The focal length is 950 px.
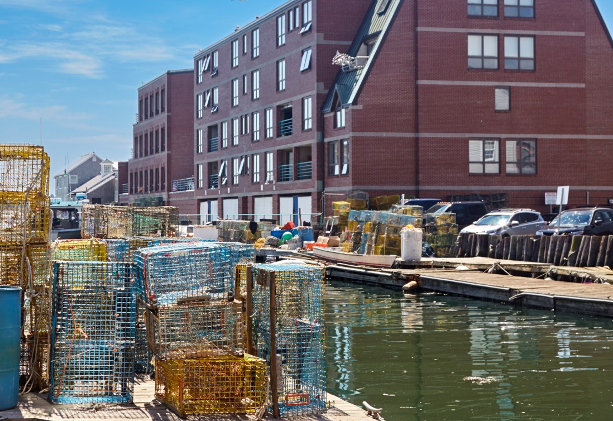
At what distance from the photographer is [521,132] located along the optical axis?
5680cm

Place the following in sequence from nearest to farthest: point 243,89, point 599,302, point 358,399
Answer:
1. point 358,399
2. point 599,302
3. point 243,89

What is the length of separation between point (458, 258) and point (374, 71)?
19.3 meters

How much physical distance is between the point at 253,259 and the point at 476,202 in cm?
3850

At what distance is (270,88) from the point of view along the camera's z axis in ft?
218

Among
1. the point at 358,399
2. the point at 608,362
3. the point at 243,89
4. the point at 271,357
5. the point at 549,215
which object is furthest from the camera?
the point at 243,89

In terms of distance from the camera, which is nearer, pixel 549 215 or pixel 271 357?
pixel 271 357

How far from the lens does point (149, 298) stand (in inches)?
383

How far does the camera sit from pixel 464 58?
56.1 meters

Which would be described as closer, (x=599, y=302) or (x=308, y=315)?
(x=308, y=315)

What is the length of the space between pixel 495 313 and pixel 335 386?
12.3m

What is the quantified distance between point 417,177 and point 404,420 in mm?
43815

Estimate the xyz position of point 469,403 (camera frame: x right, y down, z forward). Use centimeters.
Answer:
(229, 272, 1337)

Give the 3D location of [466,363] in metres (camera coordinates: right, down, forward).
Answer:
(2.85, 2.75, 17.06)

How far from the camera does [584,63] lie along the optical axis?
58404 mm

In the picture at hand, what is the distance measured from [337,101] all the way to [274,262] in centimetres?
4793

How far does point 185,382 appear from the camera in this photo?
29.2 ft

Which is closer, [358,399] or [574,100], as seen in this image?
[358,399]

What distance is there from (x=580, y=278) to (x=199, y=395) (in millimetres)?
24521

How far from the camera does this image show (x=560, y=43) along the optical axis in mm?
57779

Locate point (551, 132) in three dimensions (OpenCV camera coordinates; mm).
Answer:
(14244, -4522, 57205)

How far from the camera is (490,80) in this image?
5650 centimetres

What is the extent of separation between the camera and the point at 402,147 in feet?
182
